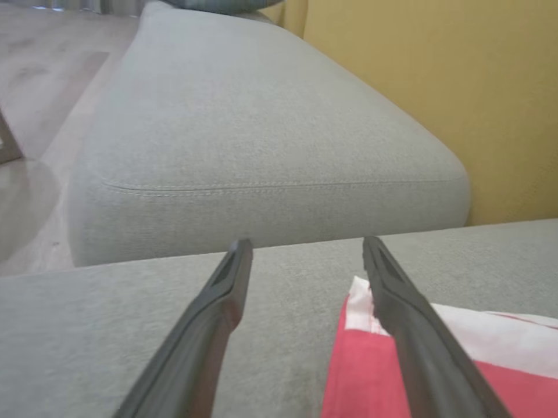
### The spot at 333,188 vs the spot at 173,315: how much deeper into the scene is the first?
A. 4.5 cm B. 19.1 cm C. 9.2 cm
B

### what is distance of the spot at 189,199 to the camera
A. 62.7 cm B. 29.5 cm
B

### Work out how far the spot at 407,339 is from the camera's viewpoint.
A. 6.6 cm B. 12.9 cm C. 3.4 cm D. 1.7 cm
A

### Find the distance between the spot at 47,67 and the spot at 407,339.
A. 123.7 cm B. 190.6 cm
B

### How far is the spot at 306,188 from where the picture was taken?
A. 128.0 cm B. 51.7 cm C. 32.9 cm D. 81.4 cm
C

